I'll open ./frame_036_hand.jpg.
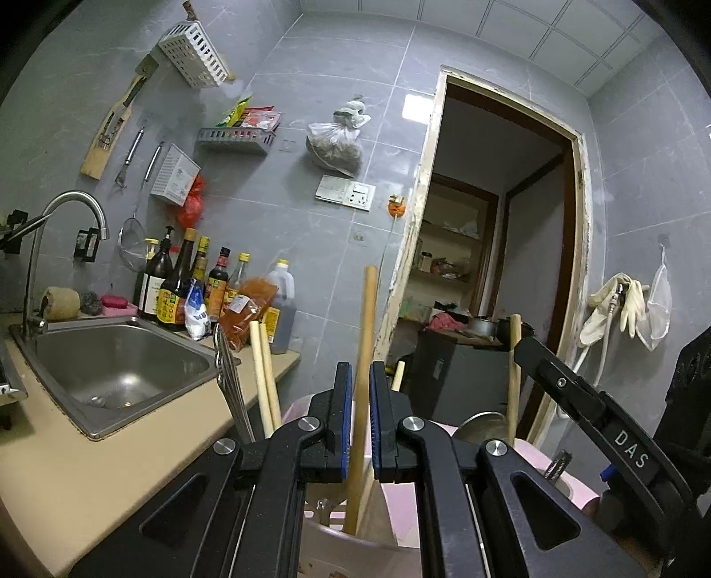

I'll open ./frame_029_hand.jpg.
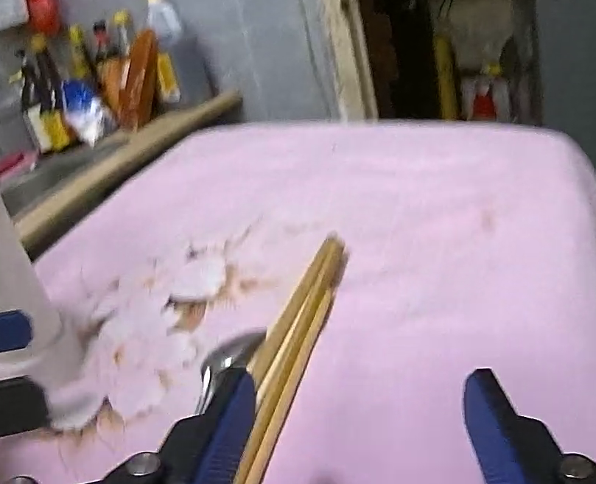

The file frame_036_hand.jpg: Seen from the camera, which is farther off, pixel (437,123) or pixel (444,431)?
pixel (437,123)
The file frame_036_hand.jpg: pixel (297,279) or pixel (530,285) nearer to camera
pixel (297,279)
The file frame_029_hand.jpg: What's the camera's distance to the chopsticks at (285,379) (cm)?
roughly 20.0cm
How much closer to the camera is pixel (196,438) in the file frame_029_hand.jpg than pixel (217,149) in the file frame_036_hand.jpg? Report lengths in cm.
67.6cm
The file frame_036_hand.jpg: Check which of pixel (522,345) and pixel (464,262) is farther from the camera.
pixel (464,262)
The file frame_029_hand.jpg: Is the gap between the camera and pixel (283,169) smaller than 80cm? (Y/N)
Y
